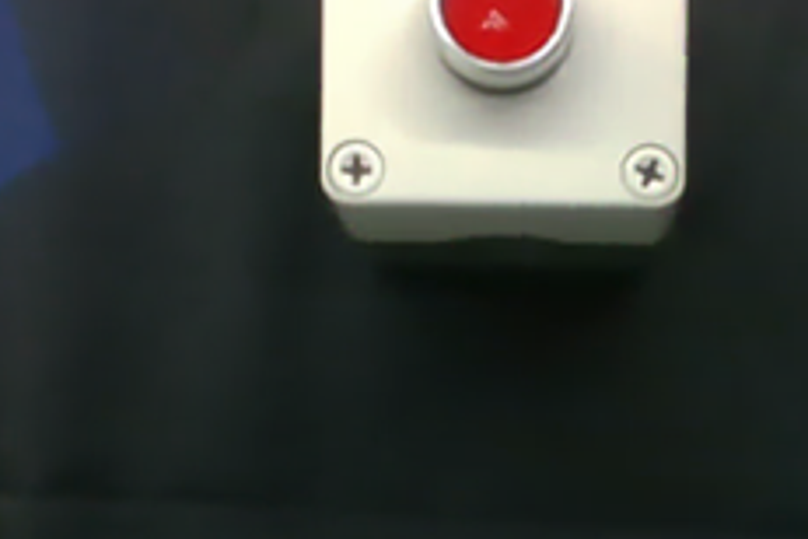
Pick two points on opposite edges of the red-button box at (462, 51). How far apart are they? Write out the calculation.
Physical span ≈ 7.4 cm
Edges: (322, 50), (686, 54)
Span in pixels = √((686 - 322)² + (54 - 50)²) = 364 px
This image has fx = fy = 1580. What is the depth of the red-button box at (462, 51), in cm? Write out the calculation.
Distance from the camera = focal length · physical span / span in pixels = 1580 · 7.4 / 364 = 32.1 cm
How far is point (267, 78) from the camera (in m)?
0.404
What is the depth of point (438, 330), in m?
0.403
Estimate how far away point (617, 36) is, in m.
0.321
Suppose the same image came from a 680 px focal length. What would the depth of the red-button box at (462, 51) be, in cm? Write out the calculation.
Distance from the camera = focal length · physical span / span in pixels = 680 · 7.4 / 364 = 13.8 cm
